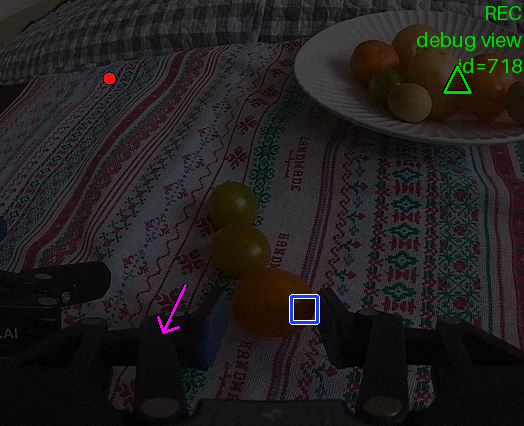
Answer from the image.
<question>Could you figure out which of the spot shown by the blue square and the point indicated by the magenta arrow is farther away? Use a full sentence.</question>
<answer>Checking the spot shown by the blue square against the point indicated by the magenta arrow, the farther from the camera turns out to be the spot shown by the blue square.</answer>
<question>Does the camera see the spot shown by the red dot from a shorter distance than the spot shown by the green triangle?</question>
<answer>no</answer>
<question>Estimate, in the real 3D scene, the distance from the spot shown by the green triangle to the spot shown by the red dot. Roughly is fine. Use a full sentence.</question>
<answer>The vector from the spot shown by the green triangle to the spot shown by the red dot has a length of 38 cm.</answer>
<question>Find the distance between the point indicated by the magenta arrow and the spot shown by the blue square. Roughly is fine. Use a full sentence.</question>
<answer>The spot shown by the blue square lies at a distance from the point indicated by the magenta arrow of about 8 cm.</answer>
